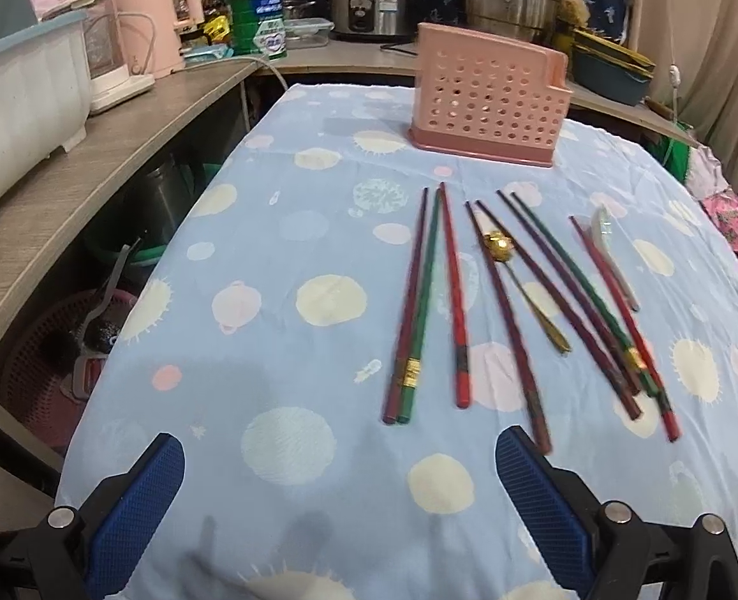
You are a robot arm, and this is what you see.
The white ceramic spoon seen at x=613, y=256 is more remote from the camera than the blue patterned tablecloth seen at x=285, y=364 by 3.7 inches.
The depth of the pink perforated utensil holder seen at x=489, y=96 exceeds that of the small gold spoon seen at x=524, y=288 by 3.9 inches.
Comparing the spot at x=34, y=308 and the spot at x=233, y=396, the more distant object is the spot at x=34, y=308.
The depth of the wooden shelf seen at x=17, y=249 is 8.7 inches.
Of the spot at x=609, y=100 and the spot at x=327, y=403, the more remote from the camera is the spot at x=609, y=100.
The z-distance from the camera to the spot at x=149, y=130 is 14.8 inches.
Judging by eye, the spot at x=656, y=240 is 13.7 inches from the camera.
The z-distance from the camera to the spot at x=547, y=214 is 13.9 inches.
